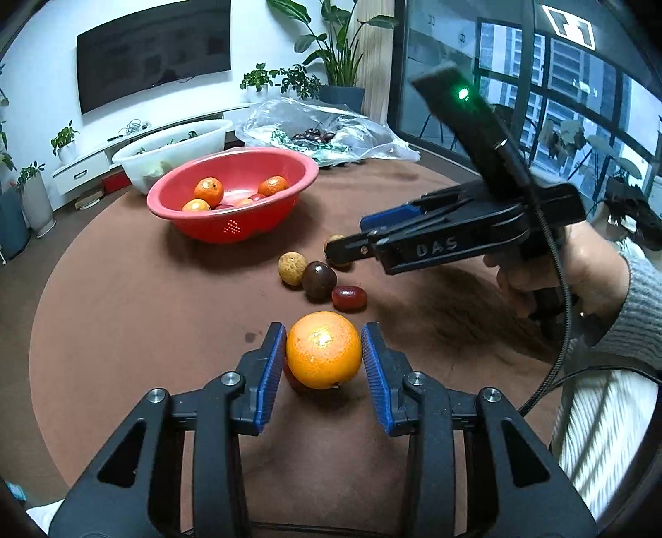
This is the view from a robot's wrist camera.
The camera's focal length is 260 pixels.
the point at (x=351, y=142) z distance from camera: 15.9 in
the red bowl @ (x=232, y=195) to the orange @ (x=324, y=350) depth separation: 8.4 in
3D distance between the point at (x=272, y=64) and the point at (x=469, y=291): 105.1 in
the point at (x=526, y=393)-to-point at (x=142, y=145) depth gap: 9.9 in
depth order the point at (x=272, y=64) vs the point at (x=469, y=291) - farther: The point at (x=272, y=64)
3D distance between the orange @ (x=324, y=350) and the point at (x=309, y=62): 108.1 in
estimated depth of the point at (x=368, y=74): 83.8 in
